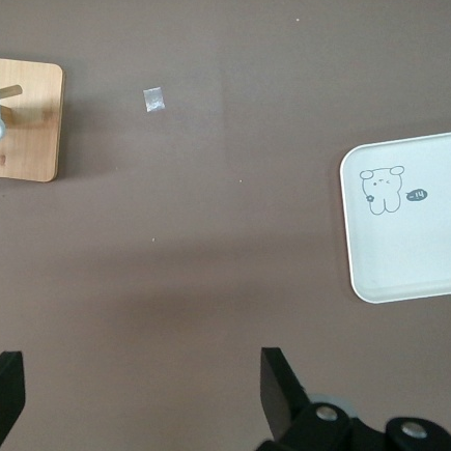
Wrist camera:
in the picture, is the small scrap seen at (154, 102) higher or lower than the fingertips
The small scrap seen at (154, 102) is higher in the picture.
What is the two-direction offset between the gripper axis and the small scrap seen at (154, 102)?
It's 0.011 metres left and 0.170 metres up.
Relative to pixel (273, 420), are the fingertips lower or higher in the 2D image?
In the 2D image, the fingertips appear higher than pixel (273, 420).
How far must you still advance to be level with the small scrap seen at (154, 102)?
0.395 metres ahead.
